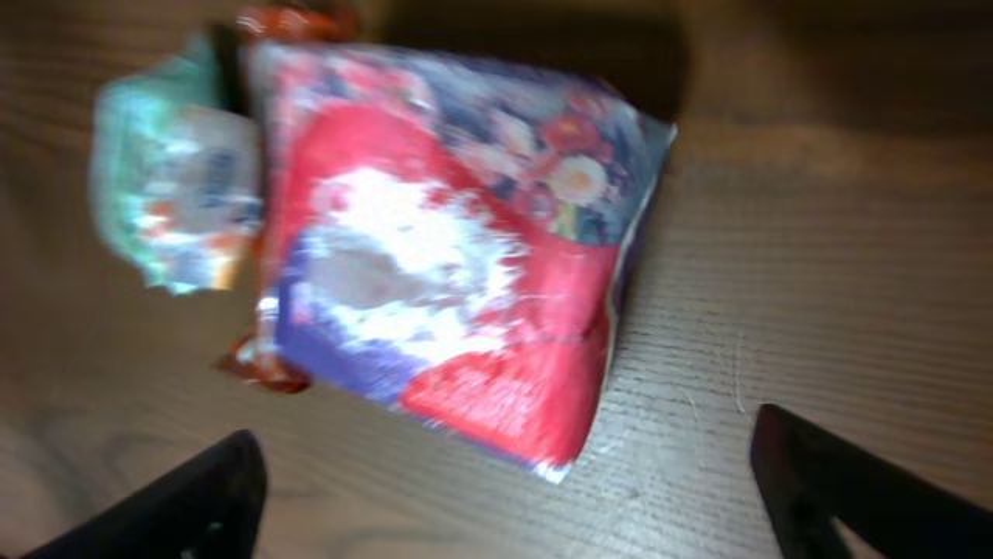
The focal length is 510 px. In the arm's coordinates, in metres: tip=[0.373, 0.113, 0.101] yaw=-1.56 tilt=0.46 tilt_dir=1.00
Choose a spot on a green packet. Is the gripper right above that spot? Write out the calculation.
Green packet: at (174, 177)
Spot straight below the gripper: (569, 363)
Gap right in the image ~ -0.137 m
Gap up in the image ~ 0.053 m
Image right, in the arm's axes = (cos(yaw), sin(yaw)) = (cos(-1.56), sin(-1.56)) = (0.011, -1.000)
Image up, in the arm's axes = (-sin(yaw), cos(yaw)) = (1.000, 0.011)
Move = gap right * image right + gap up * image up = -0.137 * (0.011, -1.000) + 0.053 * (1.000, 0.011) = (0.051, 0.138) m
Target = tip + move = (0.373, 0.113) + (0.051, 0.138) = (0.424, 0.251) m
Distance to move = sqrt(0.051**2 + 0.138**2) = 0.147 m
Lined up (within 0.02 m)? 0.147 >= 0.02, so no
